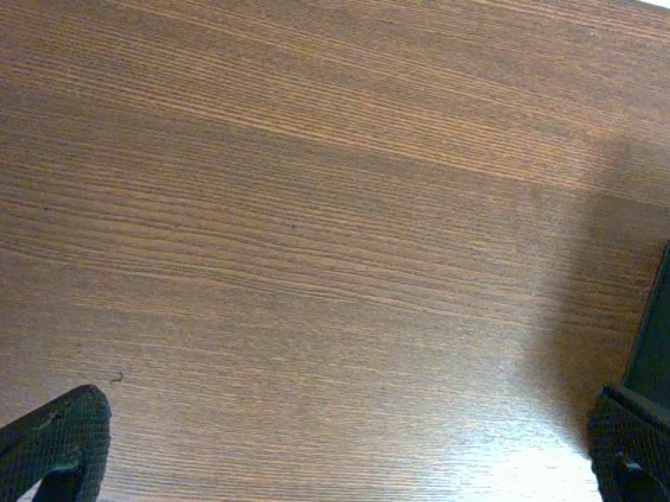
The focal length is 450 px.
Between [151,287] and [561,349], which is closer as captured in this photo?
[151,287]

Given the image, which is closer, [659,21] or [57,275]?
[57,275]

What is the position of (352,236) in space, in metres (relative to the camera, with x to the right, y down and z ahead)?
(0.012, -0.010, 0.311)

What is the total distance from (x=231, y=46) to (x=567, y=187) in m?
0.256

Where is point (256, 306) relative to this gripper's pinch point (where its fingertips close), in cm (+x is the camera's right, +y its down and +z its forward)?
(-5.7, 0.3, 21.1)

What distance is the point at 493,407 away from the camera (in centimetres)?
32.2

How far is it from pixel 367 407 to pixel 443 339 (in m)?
0.071

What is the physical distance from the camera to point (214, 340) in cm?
30.4

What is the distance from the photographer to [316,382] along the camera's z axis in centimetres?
31.0

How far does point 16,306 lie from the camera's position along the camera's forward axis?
0.293 meters

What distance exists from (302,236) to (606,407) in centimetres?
23.9

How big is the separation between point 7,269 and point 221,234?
5.18 inches

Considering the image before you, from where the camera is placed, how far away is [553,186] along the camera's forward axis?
1.057 feet

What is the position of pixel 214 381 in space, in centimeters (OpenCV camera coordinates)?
(-7.9, 8.6, 30.5)

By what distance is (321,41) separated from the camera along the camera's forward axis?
1.006ft

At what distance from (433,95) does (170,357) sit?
25.1 cm

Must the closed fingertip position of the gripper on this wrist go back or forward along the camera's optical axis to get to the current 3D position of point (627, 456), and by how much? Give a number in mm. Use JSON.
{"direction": "back", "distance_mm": 18}

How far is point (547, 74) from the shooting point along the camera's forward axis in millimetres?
320

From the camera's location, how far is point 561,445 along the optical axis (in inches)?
12.88

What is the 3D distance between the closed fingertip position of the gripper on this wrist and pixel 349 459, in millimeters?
245

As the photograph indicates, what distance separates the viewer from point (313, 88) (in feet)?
1.006

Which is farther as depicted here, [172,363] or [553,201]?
[553,201]

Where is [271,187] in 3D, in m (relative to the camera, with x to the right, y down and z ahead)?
(-0.042, -0.042, 0.305)

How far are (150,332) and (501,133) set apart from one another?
0.908ft

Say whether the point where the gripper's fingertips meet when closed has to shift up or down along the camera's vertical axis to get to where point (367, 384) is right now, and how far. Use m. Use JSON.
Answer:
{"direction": "down", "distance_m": 0.059}
